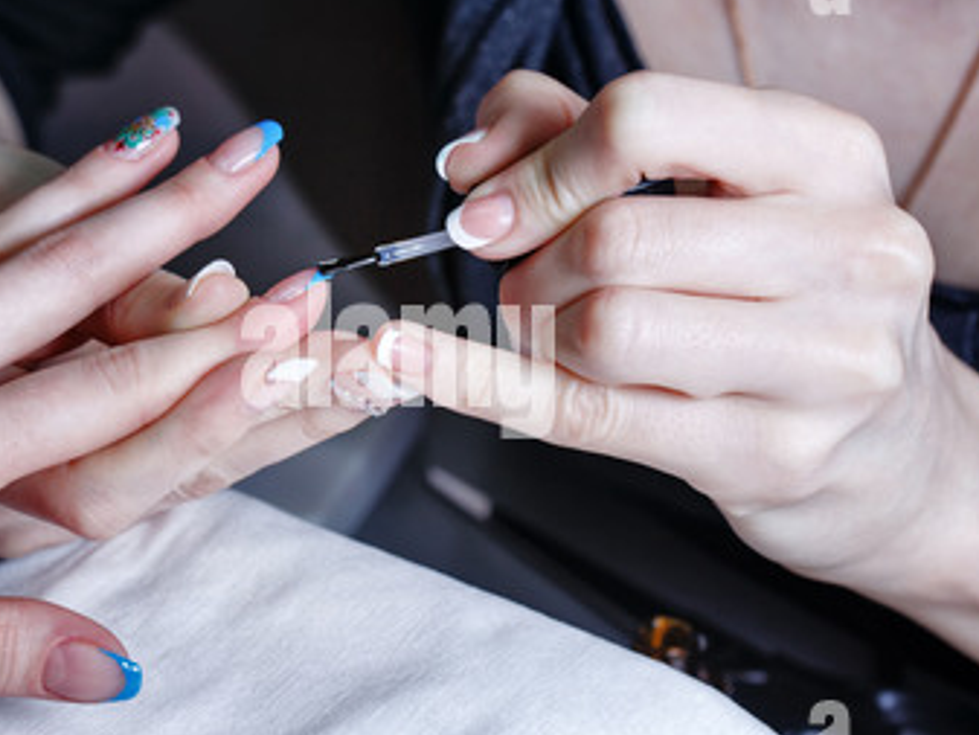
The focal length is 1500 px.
**what depth is the nail polish brush at (425, 245) at**
0.258 metres

